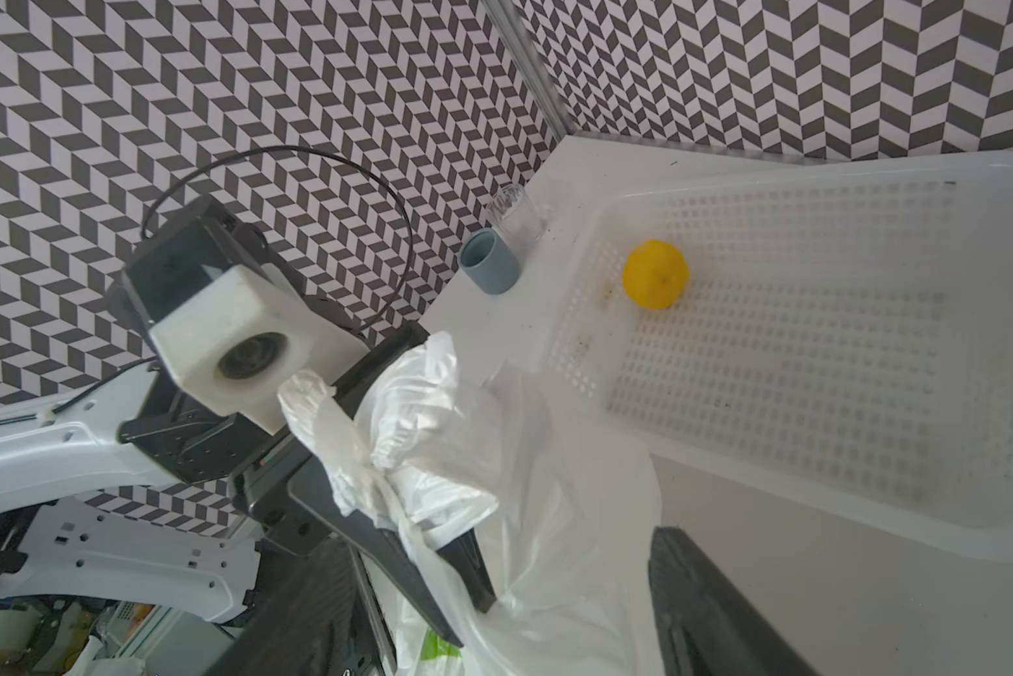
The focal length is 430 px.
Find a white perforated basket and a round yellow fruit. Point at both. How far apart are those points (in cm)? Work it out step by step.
White perforated basket: at (830, 402), depth ≈ 37.9 cm
Round yellow fruit: at (656, 272), depth ≈ 48.0 cm
Offset across the image ≈ 15.5 cm
Depth offset = 48.0 − 37.9 = 10.1 cm
Total distance = √(offset across the image² + depth offset²) = √(15.5² + 10.1²) = 18.5 cm
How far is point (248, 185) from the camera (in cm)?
60.8
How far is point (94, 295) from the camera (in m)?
0.550
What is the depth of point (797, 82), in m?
0.455
